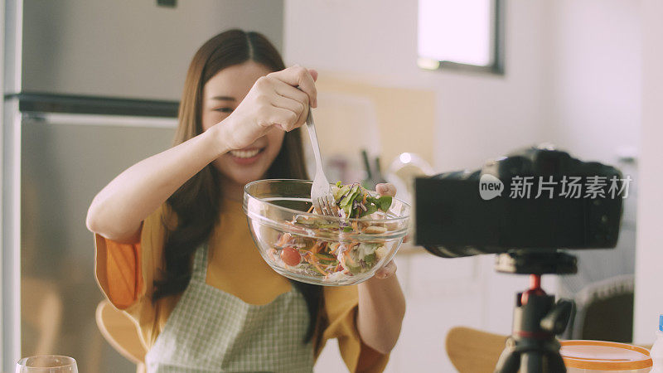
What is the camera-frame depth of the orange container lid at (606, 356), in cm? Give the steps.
Opposite edges: (562, 356), (651, 356)
Actual span parallel to the image plane ≈ 9.9 cm
Span in pixels = 651 − 562 = 89 px
Focal length ≈ 600 px
Depth = focal length × actual span ÷ span in pixels = 600 × 9.9 ÷ 89 = 66.7 cm
